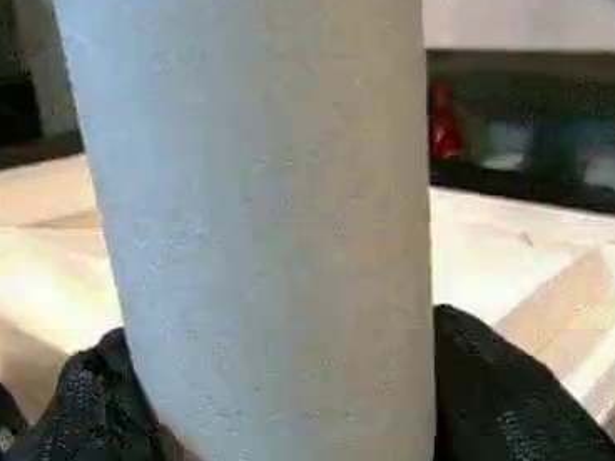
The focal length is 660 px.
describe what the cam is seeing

A big plain pale grey cylinder-like object fills the middle between two dark gripper fingers, with a light wood-like surface and a dark recess holding something red behind it.

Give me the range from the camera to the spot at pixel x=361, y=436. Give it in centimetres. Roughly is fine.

7 cm

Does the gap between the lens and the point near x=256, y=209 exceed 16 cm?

nope

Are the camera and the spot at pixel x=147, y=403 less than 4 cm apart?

nope

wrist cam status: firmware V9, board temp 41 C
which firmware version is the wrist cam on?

The wrist cam is on firmware V9.

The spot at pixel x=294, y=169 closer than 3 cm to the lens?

nope

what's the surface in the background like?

Pale, wood-like surface, brightly lit.

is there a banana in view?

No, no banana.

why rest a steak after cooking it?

Resting lets the juices settle so less runs out when you cut it.

